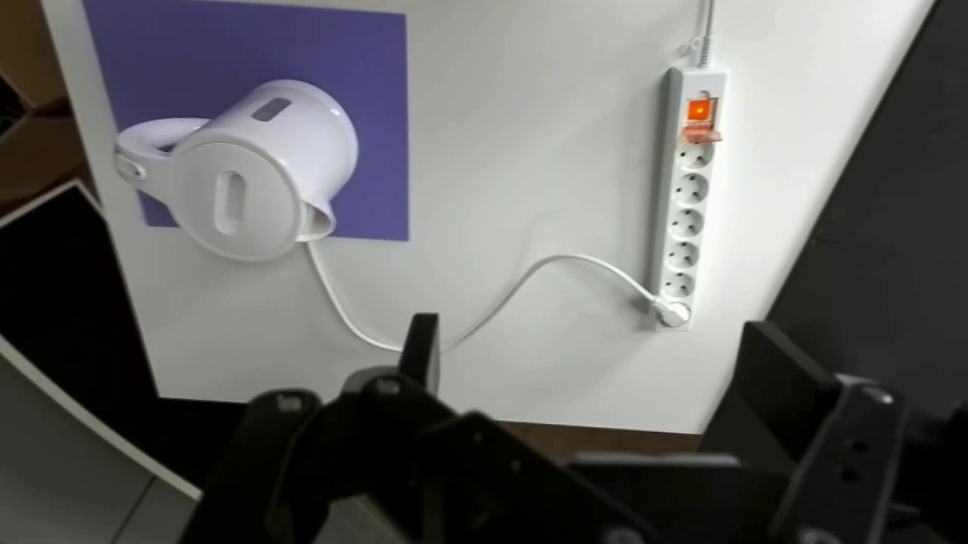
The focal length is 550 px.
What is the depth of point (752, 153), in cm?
63.7
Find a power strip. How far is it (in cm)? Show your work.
Pixel: (697, 84)
Edge pixels: (659, 195), (708, 200)
Apparent size = √((708 - 659)² + (200 - 195)²) = 49 px
Physical size ≈ 5.3 cm
Distance from the camera = focal length · physical size / apparent size = 550 · 5.3 / 49 = 59.5 cm
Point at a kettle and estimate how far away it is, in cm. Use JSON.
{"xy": [257, 167], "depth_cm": 45.6}
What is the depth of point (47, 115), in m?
0.910
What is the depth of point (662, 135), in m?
0.626
